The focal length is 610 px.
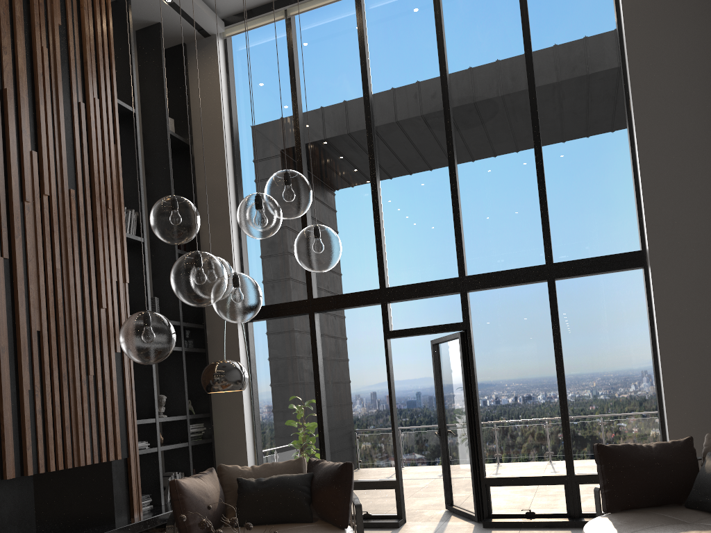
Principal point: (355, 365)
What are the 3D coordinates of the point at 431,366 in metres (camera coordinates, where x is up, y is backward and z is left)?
(-0.06, -24.25, -3.03)

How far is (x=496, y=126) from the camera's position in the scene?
20.4ft

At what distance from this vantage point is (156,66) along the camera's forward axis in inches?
268

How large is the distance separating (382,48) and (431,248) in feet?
7.57

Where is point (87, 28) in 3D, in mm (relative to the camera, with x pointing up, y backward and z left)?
(3028, -5465, 2407)

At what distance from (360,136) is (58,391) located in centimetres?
413

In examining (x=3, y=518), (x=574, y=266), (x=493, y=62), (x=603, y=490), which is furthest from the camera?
(x=493, y=62)

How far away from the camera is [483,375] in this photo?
6225 millimetres

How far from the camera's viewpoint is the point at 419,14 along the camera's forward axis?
653 centimetres

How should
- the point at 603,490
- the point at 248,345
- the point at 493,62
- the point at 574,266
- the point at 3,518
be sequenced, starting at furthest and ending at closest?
1. the point at 248,345
2. the point at 493,62
3. the point at 574,266
4. the point at 3,518
5. the point at 603,490

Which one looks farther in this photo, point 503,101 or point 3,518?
point 503,101

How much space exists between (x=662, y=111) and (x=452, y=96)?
204 cm

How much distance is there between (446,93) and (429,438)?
6.36m

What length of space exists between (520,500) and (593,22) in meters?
4.74

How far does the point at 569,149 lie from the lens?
19.6ft

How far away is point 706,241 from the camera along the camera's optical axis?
17.4 feet

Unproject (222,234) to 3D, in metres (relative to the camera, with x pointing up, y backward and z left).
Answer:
(1.51, -7.04, 1.54)

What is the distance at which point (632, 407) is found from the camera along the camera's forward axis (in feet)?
18.8

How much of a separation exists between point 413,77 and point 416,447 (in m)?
6.57

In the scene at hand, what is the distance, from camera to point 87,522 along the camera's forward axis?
520 cm

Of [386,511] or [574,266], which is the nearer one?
[574,266]

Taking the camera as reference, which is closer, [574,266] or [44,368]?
[44,368]

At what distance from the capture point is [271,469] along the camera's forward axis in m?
5.29
